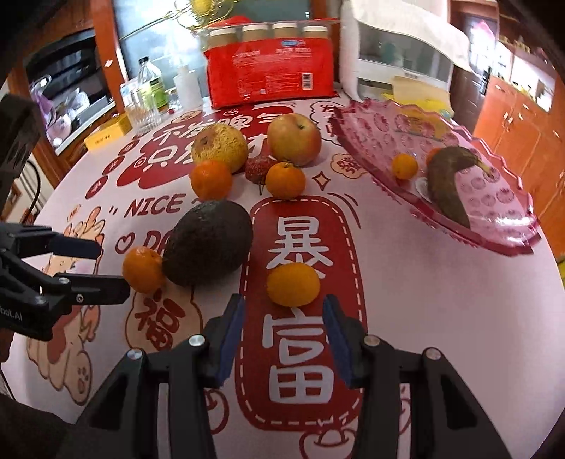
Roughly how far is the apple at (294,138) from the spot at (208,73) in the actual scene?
332 millimeters
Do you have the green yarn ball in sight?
no
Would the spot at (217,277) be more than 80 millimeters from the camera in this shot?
yes
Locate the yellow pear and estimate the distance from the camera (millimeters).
(221,147), 211 millimeters
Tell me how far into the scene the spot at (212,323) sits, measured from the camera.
91 millimeters
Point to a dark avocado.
(208,242)
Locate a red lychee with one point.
(258,170)
